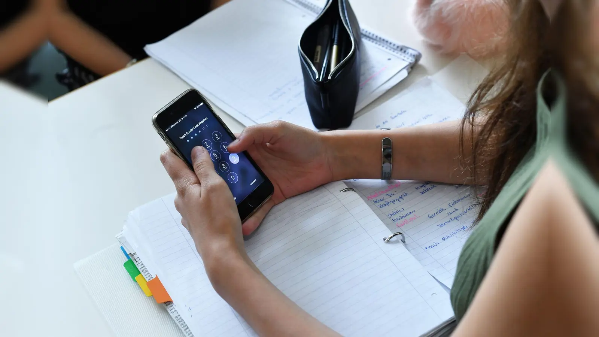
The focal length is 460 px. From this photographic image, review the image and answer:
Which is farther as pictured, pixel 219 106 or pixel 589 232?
pixel 219 106

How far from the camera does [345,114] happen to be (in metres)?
0.76

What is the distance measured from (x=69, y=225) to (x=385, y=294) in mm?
460

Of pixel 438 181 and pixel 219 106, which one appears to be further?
pixel 219 106

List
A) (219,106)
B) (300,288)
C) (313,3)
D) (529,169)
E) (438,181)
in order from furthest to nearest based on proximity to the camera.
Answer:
1. (313,3)
2. (219,106)
3. (438,181)
4. (300,288)
5. (529,169)

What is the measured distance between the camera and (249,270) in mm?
525

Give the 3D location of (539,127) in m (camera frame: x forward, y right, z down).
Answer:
(0.37, 0.19, -0.03)

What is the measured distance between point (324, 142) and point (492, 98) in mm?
252

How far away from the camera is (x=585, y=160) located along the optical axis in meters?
0.30

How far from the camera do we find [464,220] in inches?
25.0

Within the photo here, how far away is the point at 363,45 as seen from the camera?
0.89 meters

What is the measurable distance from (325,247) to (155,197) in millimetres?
281

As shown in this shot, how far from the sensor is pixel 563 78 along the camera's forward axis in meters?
0.33

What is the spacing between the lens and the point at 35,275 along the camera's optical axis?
0.62m

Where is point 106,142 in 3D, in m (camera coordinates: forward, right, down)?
(0.78, -0.32, -0.04)

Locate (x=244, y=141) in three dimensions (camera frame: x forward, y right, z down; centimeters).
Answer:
(65, -8, -4)

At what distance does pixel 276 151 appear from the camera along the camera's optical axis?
0.68 metres

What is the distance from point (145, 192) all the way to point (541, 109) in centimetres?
56

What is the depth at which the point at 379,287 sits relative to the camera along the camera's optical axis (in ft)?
1.81

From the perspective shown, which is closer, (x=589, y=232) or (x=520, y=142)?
(x=589, y=232)

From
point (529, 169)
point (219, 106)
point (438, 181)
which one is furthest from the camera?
point (219, 106)

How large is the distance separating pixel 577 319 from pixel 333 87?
498mm

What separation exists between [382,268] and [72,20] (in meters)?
0.88
